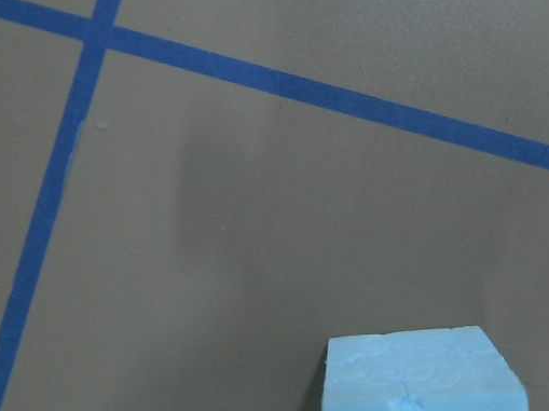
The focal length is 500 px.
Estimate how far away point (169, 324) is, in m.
0.205
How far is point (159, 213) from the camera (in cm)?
20.5
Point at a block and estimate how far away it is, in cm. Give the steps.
Pixel: (441, 368)
Endpoints: (327, 368), (509, 368)
Size in pixels = 509 - 327 = 182 px
True size ≈ 6.2 cm
Depth = focal length × true size / size in pixels = 500 × 6.2 / 182 = 17.0 cm
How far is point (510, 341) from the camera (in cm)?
20.5
